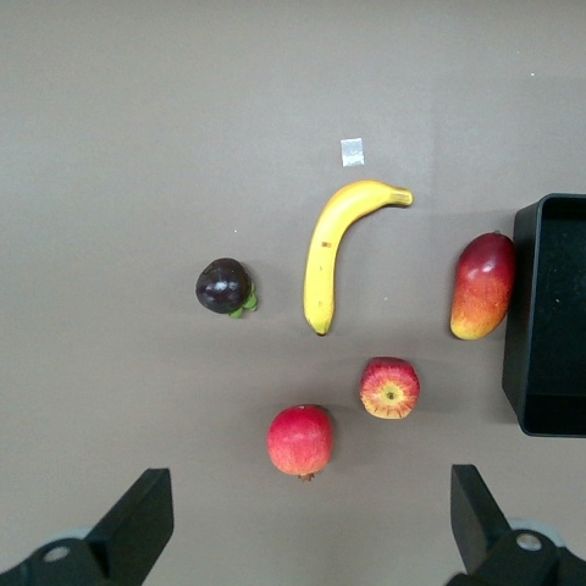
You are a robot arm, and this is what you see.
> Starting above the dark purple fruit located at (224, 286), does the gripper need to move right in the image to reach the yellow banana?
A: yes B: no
A
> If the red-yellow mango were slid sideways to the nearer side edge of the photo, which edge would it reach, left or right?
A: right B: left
A
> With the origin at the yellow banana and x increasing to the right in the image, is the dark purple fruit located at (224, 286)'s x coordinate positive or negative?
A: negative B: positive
A
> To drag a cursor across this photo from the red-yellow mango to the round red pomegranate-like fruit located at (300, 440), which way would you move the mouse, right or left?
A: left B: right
A
